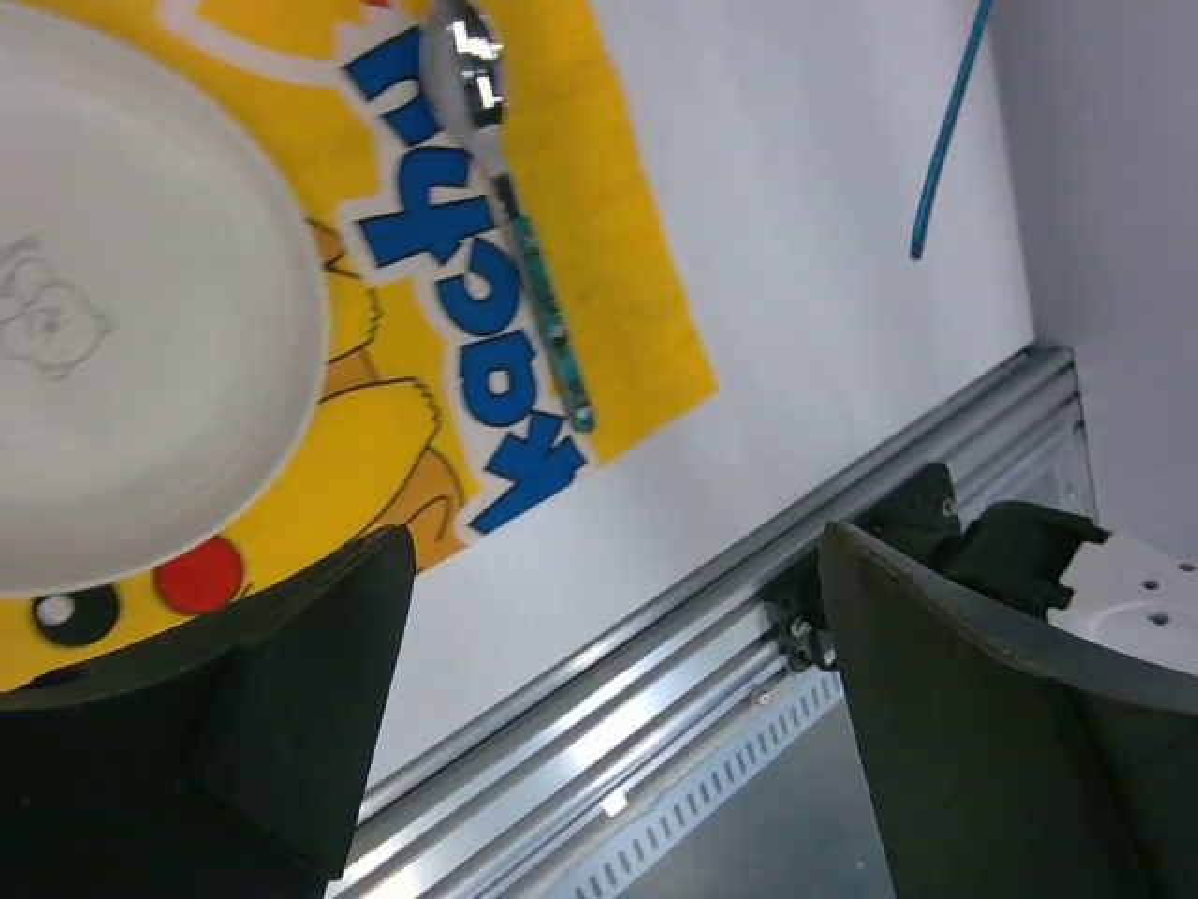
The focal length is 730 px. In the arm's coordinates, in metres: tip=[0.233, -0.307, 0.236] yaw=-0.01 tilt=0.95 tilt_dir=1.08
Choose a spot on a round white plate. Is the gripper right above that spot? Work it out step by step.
Round white plate: pixel (163, 294)
Where the gripper would land: (357, 468)
Gap right in the image ≈ -0.075 m
Gap up in the image ≈ 0.072 m
Image right, in the arm's axes = (cos(yaw), sin(yaw)) = (cos(-0.01), sin(-0.01)) = (1.000, -0.010)
Image up, in the arm's axes = (-sin(yaw), cos(yaw)) = (0.010, 1.000)
Move = gap right * image right + gap up * image up = -0.075 * (1.000, -0.010) + 0.072 * (0.010, 1.000) = (-0.074, 0.073) m
Goal = tip + move = (0.233, -0.307) + (-0.074, 0.073) = (0.159, -0.234) m
Distance to move = sqrt((-0.074)^2 + 0.073^2) = 0.104 m
Lined up (within 0.02 m)? 0.104 >= 0.02, so no
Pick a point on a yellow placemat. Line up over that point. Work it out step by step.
Yellow placemat: pixel (414, 444)
Where the gripper would land: (357, 468)
Gap right in the image ≈ 0.027 m
Gap up in the image ≈ 0.009 m
Image right, in the arm's axes = (cos(yaw), sin(yaw)) = (cos(-0.01), sin(-0.01)) = (1.000, -0.010)
Image up, in the arm's axes = (-sin(yaw), cos(yaw)) = (0.010, 1.000)
Move = gap right * image right + gap up * image up = 0.027 * (1.000, -0.010) + 0.009 * (0.010, 1.000) = (0.027, 0.009) m
Goal = tip + move = (0.233, -0.307) + (0.027, 0.009) = (0.260, -0.298) m
Distance to move = sqrt(0.027^2 + 0.009^2) = 0.028 m
Lined up to begin with (within 0.02 m)? 0.028 >= 0.02, so no
